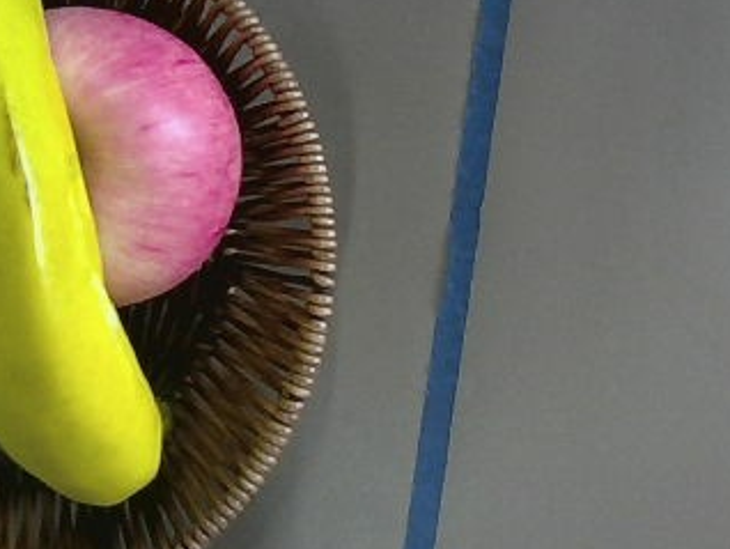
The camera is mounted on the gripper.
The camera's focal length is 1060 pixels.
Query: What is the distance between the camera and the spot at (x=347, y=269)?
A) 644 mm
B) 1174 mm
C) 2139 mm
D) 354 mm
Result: D
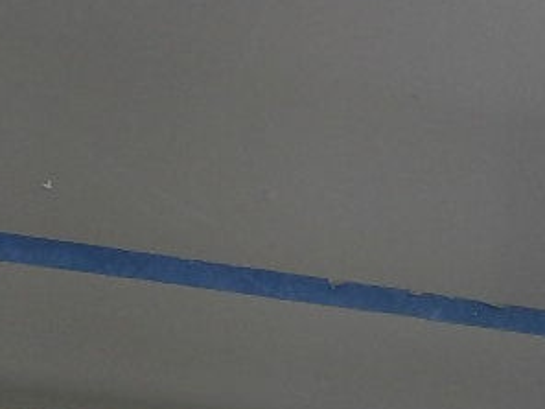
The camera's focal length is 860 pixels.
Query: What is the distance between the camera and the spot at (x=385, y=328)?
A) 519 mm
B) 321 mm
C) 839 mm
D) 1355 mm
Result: B
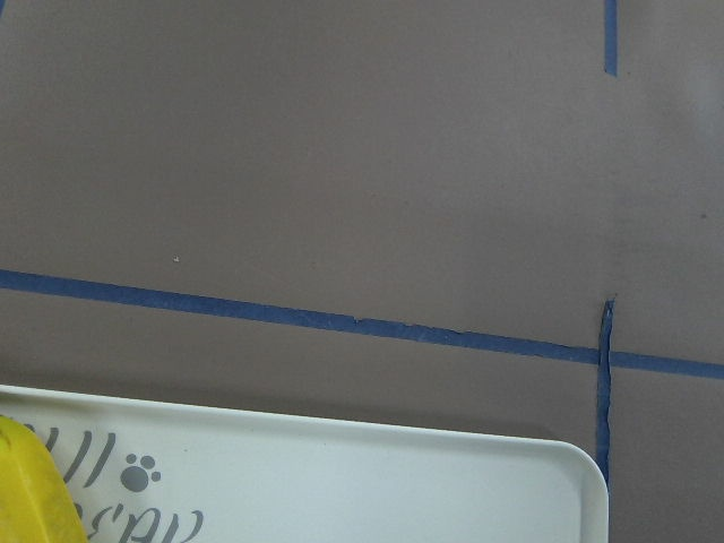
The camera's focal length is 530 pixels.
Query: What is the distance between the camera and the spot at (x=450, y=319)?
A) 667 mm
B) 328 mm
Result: B
